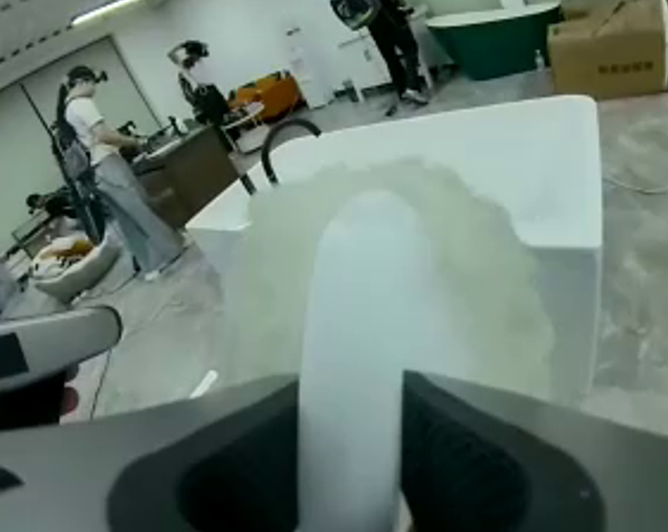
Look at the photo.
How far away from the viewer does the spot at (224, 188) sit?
2.58m.

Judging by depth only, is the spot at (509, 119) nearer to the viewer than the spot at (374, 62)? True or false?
True.

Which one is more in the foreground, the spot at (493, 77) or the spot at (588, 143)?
The spot at (588, 143).

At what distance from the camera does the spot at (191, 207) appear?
2.46m.

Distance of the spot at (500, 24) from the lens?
2.42m.

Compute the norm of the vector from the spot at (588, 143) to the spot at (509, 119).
0.42m.

